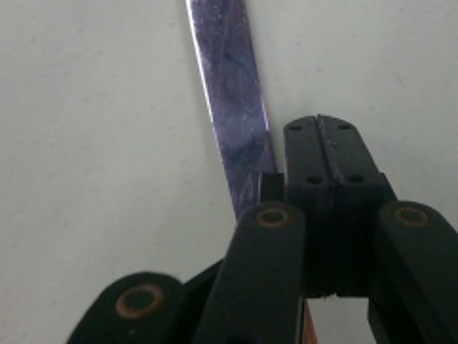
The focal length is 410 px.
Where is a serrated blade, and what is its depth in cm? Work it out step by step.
Pixel: (223, 44)
Edges: (198, 57), (252, 46)
Apparent size = √((252 − 198)² + (57 − 46)²) = 55 px
Actual size ≈ 1.3 cm
Distance from the camera = focal length × actual size / apparent size = 410 × 1.3 / 55 = 9.7 cm
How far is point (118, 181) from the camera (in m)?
0.11
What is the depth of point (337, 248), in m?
0.08
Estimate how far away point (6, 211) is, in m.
0.11
